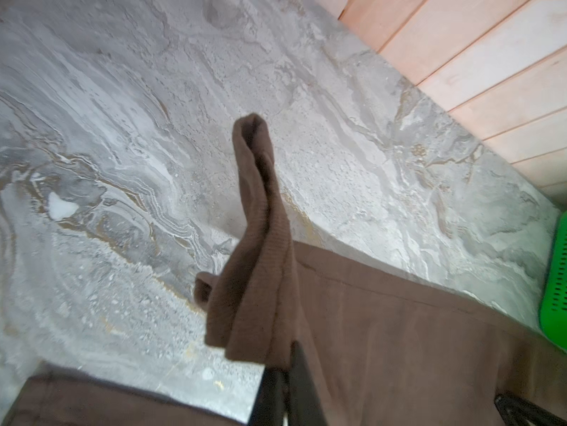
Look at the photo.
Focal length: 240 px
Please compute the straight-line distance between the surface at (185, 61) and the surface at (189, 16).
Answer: About 43mm, straight-line.
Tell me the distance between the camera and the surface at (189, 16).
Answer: About 233mm from the camera.
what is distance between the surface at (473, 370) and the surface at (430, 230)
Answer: Best guess: 179mm.
